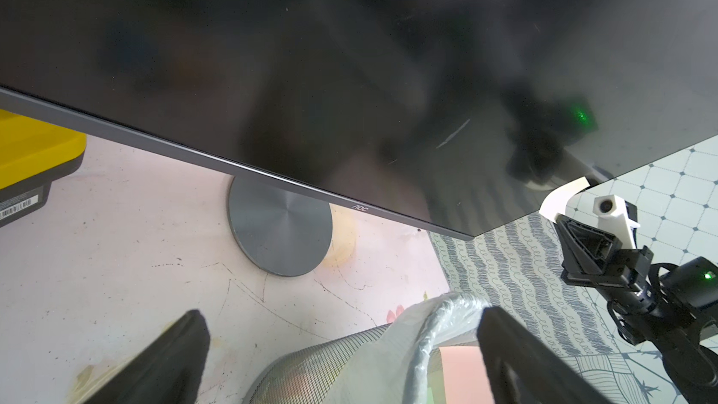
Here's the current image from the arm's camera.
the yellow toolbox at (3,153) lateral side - left
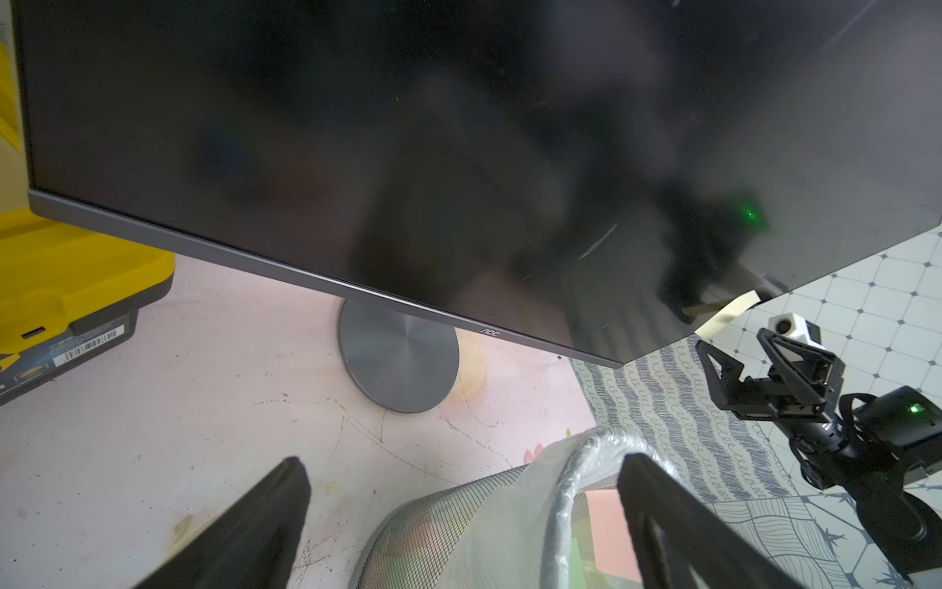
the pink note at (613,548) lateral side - right
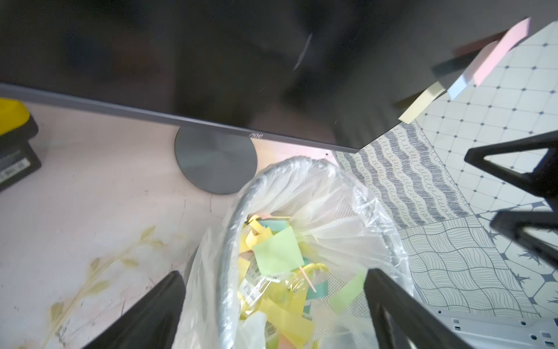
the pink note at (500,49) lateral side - right
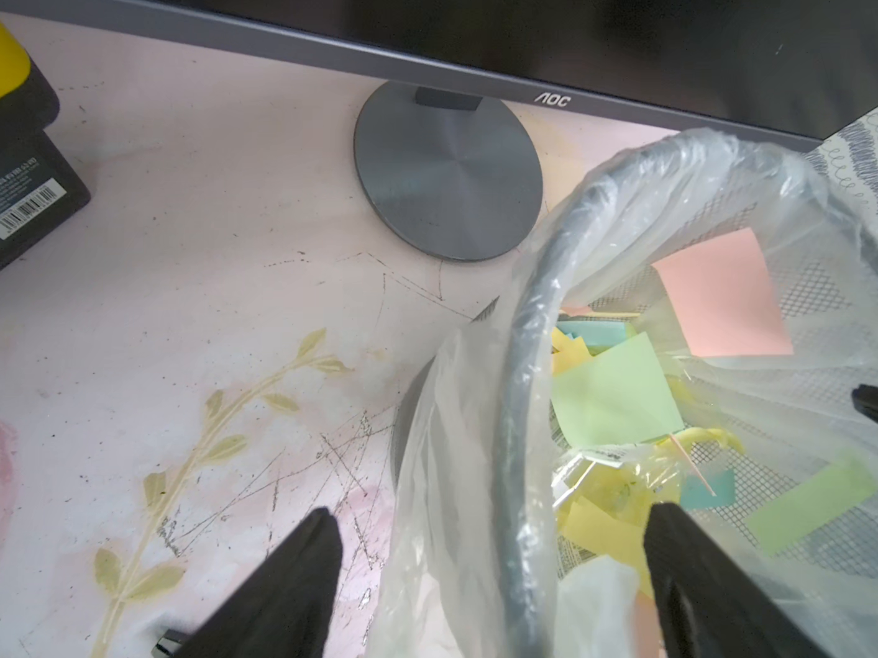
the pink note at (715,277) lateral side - right
